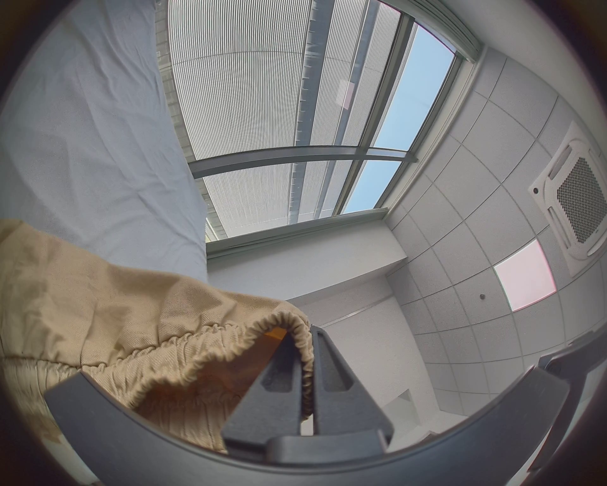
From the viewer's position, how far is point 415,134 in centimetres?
159.6

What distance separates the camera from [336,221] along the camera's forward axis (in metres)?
2.303

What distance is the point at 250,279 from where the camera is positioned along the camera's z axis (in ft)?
6.202

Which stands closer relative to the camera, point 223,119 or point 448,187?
point 223,119

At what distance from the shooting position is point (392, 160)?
1.715 meters

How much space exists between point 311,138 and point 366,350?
9.987 feet

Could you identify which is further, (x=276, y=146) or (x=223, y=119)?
(x=276, y=146)

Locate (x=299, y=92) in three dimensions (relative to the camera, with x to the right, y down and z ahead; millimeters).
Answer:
(-29, -1124, 945)

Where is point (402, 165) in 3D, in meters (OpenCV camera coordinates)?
(1.402, -1.107, 1.957)

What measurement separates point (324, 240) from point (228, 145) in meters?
1.664

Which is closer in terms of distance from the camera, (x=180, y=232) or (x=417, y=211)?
(x=180, y=232)

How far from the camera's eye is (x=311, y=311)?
2.438m

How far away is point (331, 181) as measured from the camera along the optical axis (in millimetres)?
1838

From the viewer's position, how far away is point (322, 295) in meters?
2.326

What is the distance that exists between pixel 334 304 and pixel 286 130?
2457mm

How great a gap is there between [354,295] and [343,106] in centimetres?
265.5

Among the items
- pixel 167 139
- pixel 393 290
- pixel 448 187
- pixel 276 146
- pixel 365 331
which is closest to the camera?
pixel 167 139

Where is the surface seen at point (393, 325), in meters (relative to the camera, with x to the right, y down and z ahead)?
(1.649, 1.489, 2.572)

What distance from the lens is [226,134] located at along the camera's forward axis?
1.043m

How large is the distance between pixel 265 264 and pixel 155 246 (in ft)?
5.039

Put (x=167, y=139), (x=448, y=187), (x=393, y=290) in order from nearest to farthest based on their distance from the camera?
(x=167, y=139)
(x=448, y=187)
(x=393, y=290)

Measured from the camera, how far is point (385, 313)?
2.653m

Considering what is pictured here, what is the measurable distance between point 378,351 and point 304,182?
2858mm
